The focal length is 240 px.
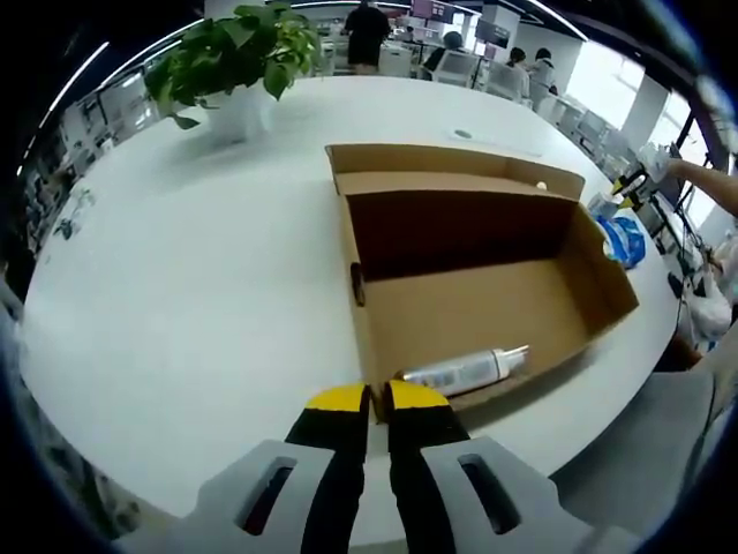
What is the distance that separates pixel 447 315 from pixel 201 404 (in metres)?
0.250

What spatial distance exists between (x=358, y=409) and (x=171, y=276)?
28.5 centimetres

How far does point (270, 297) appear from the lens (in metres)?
0.220

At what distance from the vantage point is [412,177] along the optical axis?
29.3 cm

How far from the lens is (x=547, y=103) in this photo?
243.4 cm

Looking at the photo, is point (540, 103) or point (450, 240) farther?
point (540, 103)

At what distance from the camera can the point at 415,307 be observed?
22.5 cm

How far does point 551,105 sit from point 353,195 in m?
4.596

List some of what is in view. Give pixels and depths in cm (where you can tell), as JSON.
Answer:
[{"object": "shoe box", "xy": [474, 302], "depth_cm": 23.2}, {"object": "silver-white pump bottle", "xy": [466, 371], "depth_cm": 16.9}, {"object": "potted plant", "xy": [236, 62]}, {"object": "white tabletop", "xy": [196, 287], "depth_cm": 21.6}]

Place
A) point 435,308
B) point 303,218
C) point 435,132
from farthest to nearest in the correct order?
point 435,132
point 303,218
point 435,308

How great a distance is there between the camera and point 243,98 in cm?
31.0

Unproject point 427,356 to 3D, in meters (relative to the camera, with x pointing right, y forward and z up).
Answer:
(0.042, 0.199, -0.070)

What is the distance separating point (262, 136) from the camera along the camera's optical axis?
398mm

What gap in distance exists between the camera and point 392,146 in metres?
0.299

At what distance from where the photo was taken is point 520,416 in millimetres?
174

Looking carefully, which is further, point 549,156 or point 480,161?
point 549,156

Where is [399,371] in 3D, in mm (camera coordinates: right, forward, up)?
(16, 175, -73)

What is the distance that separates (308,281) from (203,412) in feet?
0.556
